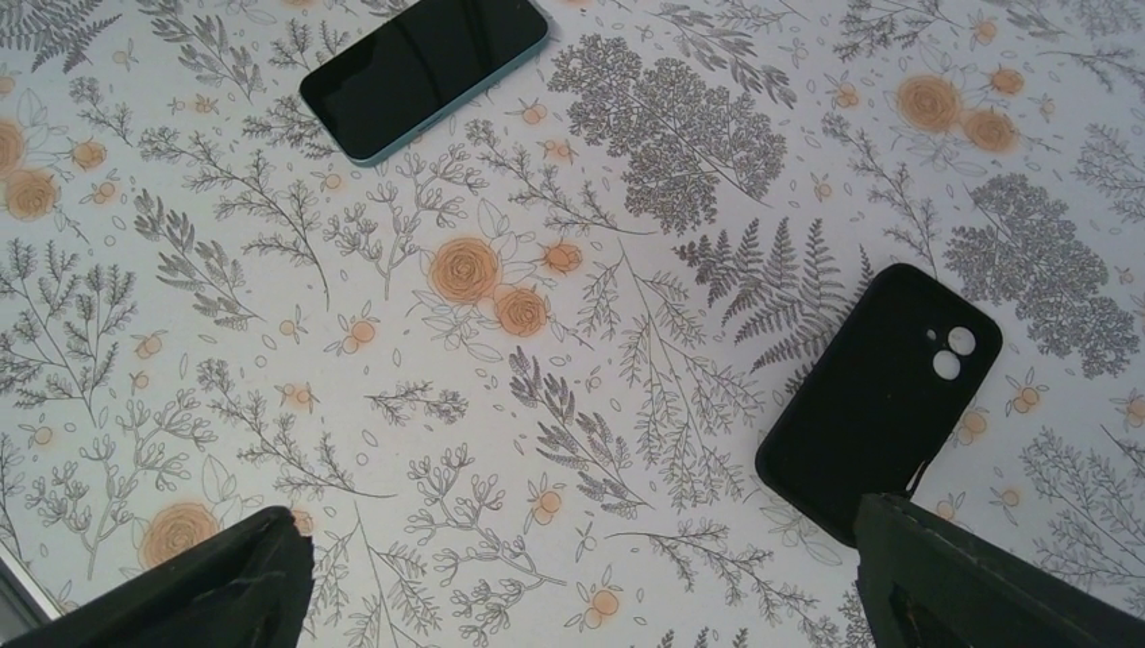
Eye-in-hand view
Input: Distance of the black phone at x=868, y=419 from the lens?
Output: 31.3 centimeters
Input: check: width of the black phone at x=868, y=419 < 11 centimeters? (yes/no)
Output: yes
